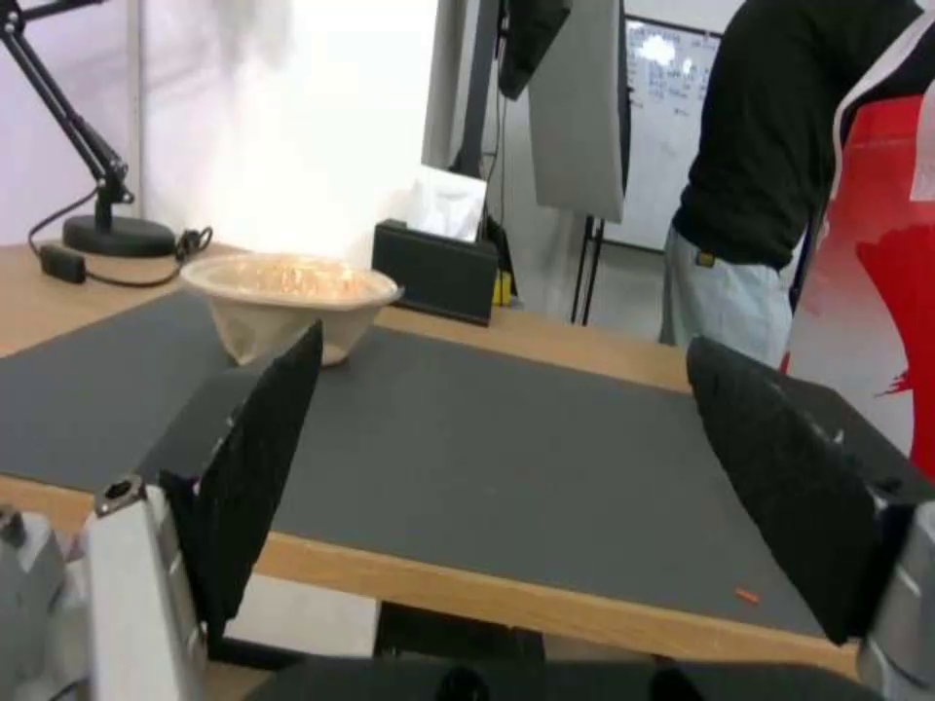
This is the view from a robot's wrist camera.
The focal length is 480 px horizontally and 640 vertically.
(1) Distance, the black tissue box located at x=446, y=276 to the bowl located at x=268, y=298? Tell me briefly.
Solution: About 15 in.
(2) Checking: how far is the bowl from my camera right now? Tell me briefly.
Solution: It's roughly 16 in from the lens.
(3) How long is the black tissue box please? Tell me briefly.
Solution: About 8 in, I think.
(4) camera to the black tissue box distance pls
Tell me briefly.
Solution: Looks like 29 in.
